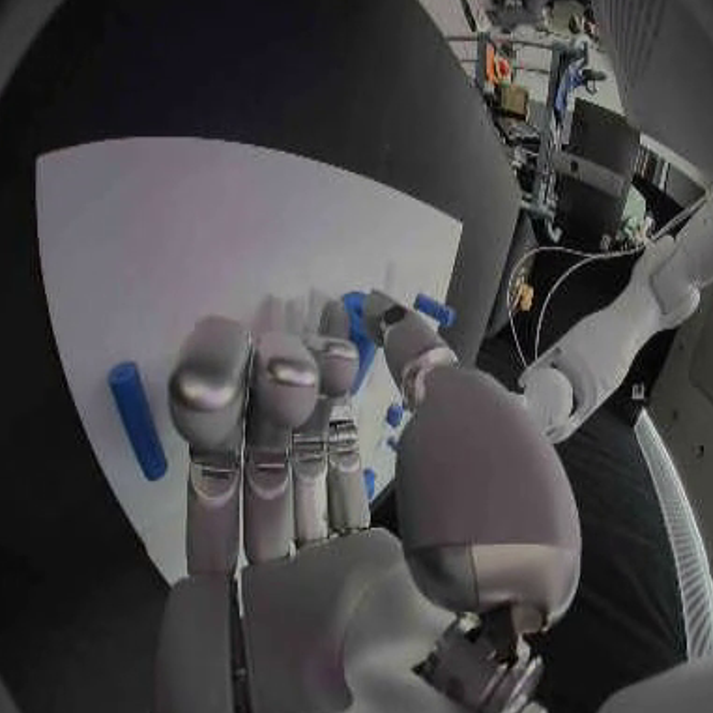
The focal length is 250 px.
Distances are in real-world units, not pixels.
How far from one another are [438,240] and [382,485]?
0.337 meters

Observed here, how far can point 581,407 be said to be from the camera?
0.285 m

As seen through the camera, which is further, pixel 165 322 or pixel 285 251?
pixel 285 251

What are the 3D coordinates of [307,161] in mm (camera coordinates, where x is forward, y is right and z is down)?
(126, -27, -87)

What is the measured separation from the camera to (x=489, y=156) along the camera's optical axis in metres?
0.295

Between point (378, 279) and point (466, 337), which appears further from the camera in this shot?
point (466, 337)

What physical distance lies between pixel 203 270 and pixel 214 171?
0.037m

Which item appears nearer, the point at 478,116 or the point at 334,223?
the point at 334,223

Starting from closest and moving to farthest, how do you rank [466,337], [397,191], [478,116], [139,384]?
[139,384] → [397,191] → [478,116] → [466,337]

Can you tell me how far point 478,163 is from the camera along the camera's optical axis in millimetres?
278

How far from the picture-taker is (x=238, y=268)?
12.1 centimetres

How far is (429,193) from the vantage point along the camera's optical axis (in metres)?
0.223

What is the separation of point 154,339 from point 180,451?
0.192 feet

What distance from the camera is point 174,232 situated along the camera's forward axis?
0.092 meters

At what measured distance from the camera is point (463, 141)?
234 millimetres

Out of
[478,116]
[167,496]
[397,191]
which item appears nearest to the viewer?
[167,496]

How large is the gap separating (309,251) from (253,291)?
40mm

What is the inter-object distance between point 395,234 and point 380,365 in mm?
104

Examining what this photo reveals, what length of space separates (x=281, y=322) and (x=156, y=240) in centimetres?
8.2

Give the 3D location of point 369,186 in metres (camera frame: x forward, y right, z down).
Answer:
(0.165, 0.008, -0.096)

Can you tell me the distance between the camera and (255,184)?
0.111 metres

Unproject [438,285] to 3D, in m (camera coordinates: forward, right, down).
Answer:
(0.304, 0.102, -0.073)

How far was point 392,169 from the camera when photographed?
17.6 centimetres
